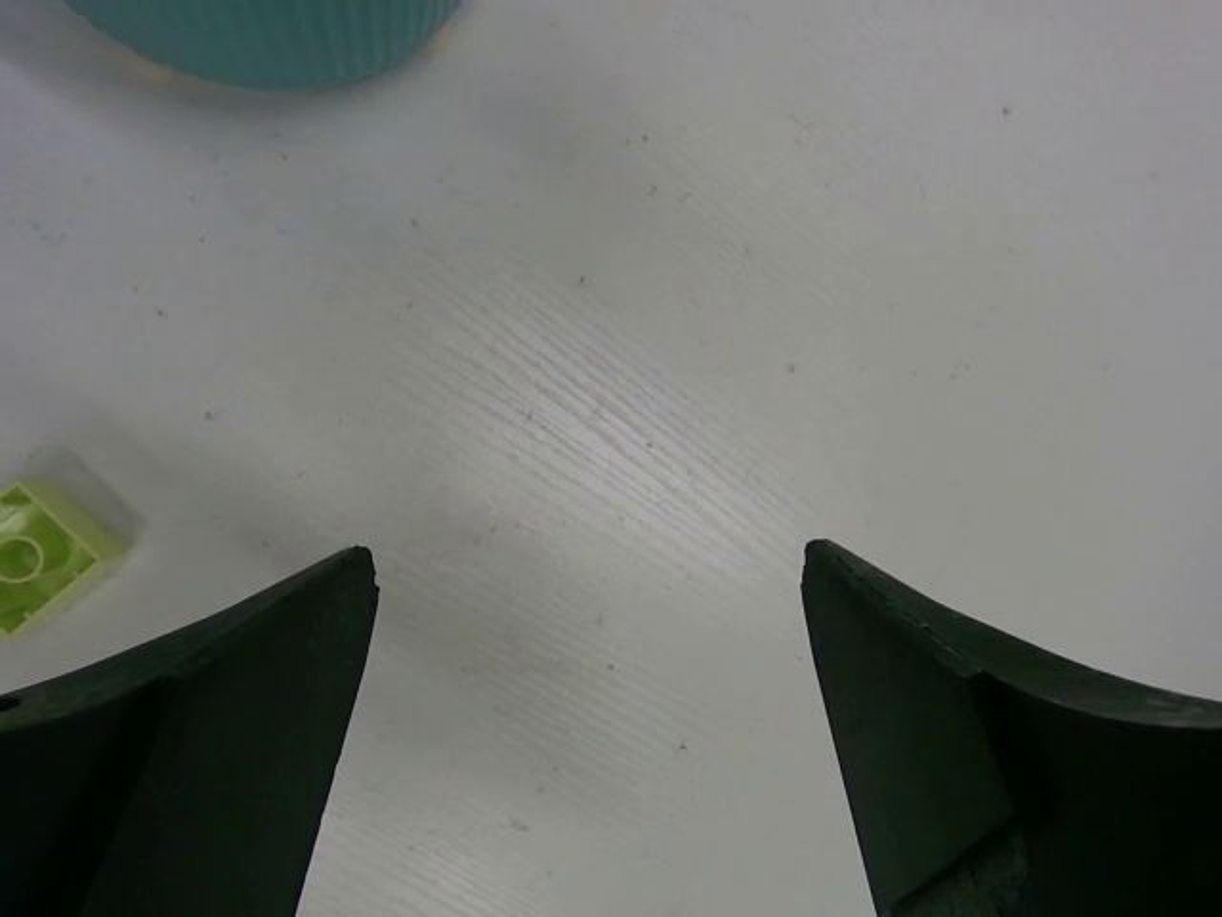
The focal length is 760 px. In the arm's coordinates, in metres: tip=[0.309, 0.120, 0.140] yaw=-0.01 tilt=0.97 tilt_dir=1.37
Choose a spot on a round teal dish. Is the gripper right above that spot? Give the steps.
Round teal dish: at (239, 42)
Spot straight below the gripper: (512, 544)
Gap right in the image ≈ -0.079 m
Gap up in the image ≈ 0.134 m
Image right, in the arm's axes = (cos(yaw), sin(yaw)) = (cos(-0.01), sin(-0.01)) = (1.000, -0.010)
Image up, in the arm's axes = (-sin(yaw), cos(yaw)) = (0.010, 1.000)
Move = gap right × image right + gap up × image up = -0.079 × (1.000, -0.010) + 0.134 × (0.010, 1.000) = (-0.078, 0.135) m
New position = tip + move = (0.309, 0.120) + (-0.078, 0.135) = (0.231, 0.255) m
Distance to move = √((-0.078)² + 0.135²) = 0.156 m
Lined up (within 0.02 m)? 0.156 ≥ 0.02, so no
